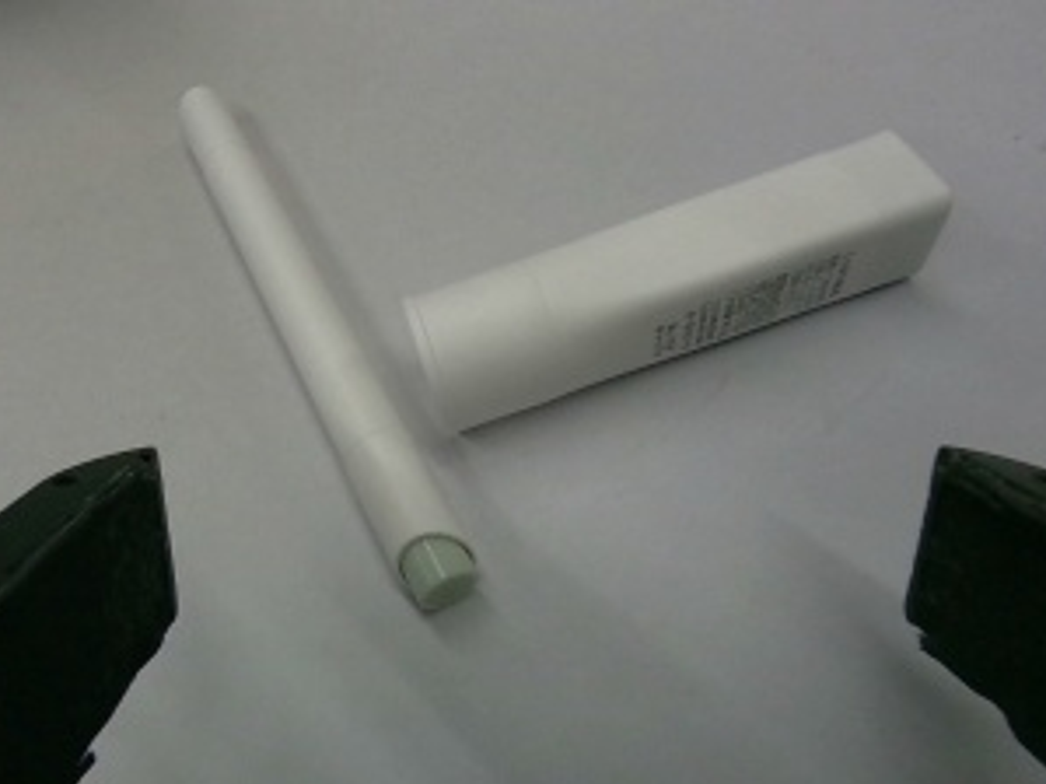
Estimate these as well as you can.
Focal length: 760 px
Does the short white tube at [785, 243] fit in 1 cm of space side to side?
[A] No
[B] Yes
[A]
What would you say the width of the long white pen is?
1.2 cm
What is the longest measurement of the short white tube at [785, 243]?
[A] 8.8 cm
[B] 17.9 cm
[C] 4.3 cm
[A]
